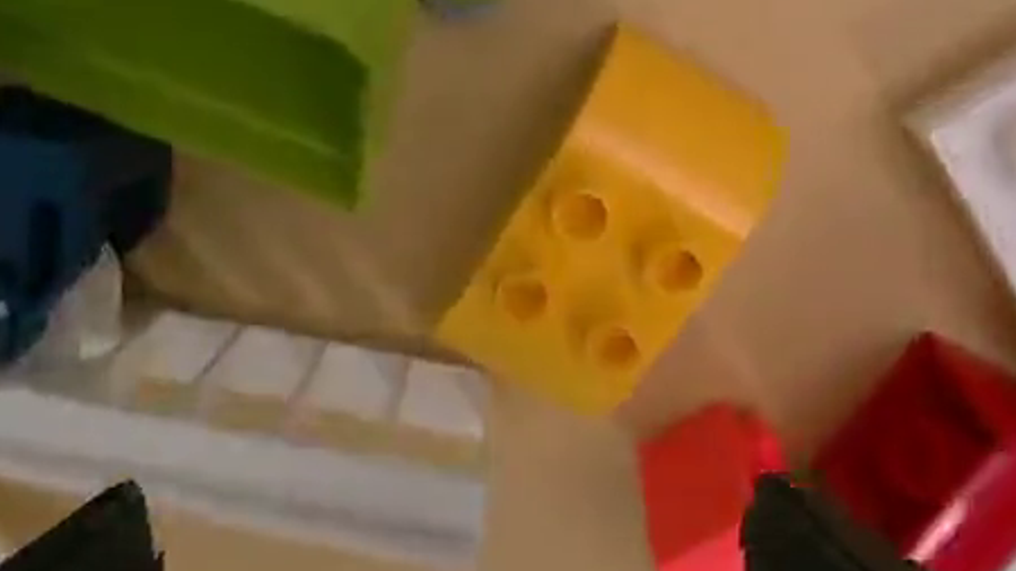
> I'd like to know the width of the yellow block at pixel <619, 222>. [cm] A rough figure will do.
3 cm
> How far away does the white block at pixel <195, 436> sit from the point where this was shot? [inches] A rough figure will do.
5 in
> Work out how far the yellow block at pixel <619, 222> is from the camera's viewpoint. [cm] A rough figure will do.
13 cm
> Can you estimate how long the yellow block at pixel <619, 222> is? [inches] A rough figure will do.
2 in
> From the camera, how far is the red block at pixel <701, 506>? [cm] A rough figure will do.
15 cm
